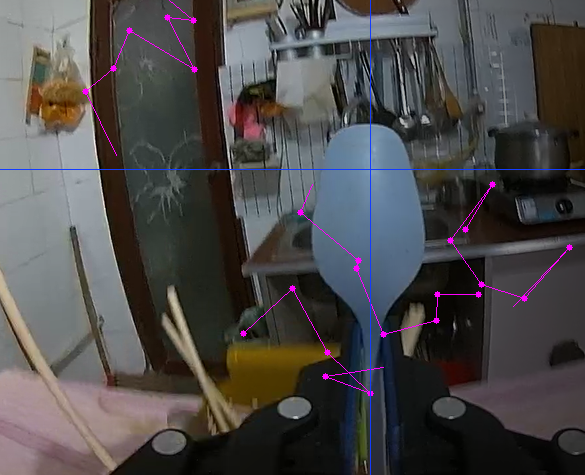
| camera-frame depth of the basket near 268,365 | 297 mm |
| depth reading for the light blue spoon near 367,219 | 109 mm |
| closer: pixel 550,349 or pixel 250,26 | pixel 550,349 |
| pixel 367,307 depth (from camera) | 114 mm |
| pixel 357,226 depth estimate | 110 mm |
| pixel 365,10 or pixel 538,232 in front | pixel 538,232 |
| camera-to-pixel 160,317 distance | 1857 mm |
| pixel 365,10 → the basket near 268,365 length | 1402 mm |
